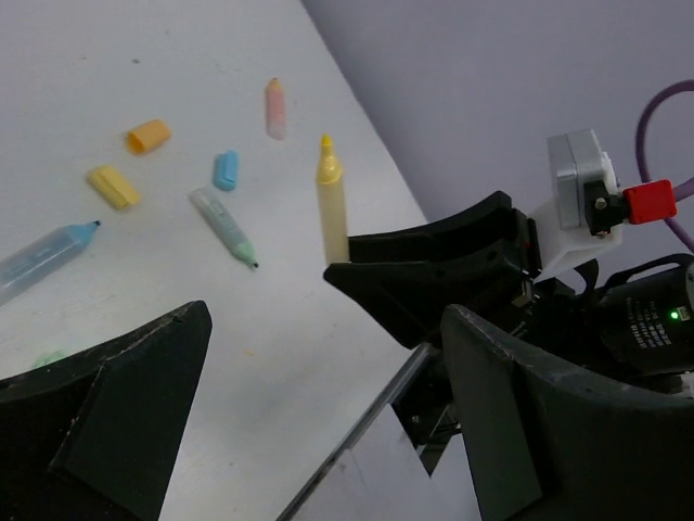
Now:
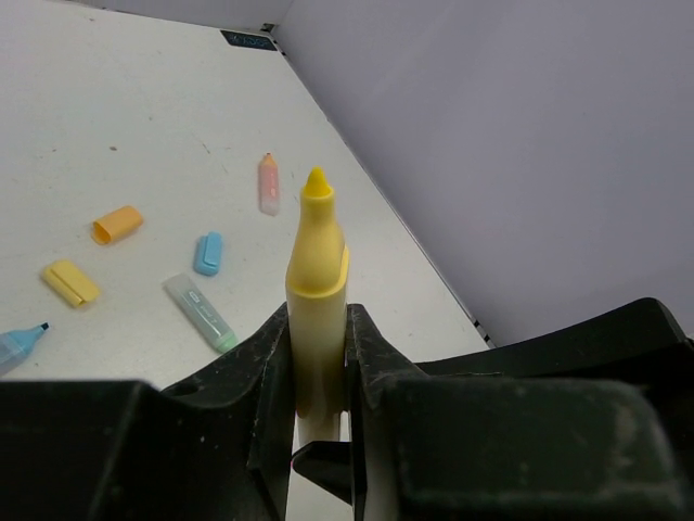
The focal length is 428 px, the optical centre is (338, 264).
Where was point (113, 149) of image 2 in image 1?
[136, 61]
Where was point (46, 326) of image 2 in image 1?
[98, 223]
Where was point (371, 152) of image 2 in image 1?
[366, 85]
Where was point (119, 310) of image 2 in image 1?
[155, 215]
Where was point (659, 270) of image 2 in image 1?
hidden
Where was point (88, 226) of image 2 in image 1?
[122, 135]
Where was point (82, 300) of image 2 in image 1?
[126, 202]
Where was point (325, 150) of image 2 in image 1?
[325, 79]
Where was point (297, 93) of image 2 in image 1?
[300, 18]
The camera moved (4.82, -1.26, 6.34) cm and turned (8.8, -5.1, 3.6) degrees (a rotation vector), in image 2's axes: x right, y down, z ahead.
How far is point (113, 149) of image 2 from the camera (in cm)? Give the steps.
In image 1: (136, 61)
Lens distortion: small
Corrected for the turn = (136, 61) rotated by (-8.8, 5.1, -3.6) degrees = (181, 153)
Parallax in x = 181 − 113 = 68 px
Pixels from centre = 181 − 338 = -157 px
Depth = (focal length × move right − pixels from centre × move ahead) / parallax = (428 × 4.82 − (-157) × 6.34) / 68 = (2062.96 − (-995.38)) / 68 = 3058.34 / 68 = 45.0 cm
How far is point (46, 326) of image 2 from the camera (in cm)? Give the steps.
In image 1: (98, 223)
Lens distortion: small
Corrected for the turn = (98, 223) rotated by (-8.8, 5.1, -3.6) degrees = (146, 303)
Parallax in x = 146 − 46 = 100 px
Pixels from centre = 146 − 338 = -192 px
Depth = (focal length × move right − pixels from centre × move ahead) / parallax = (428 × 4.82 − (-192) × 6.34) / 100 = (2062.96 − (-1217.28)) / 100 = 3280.24 / 100 = 32.8 cm
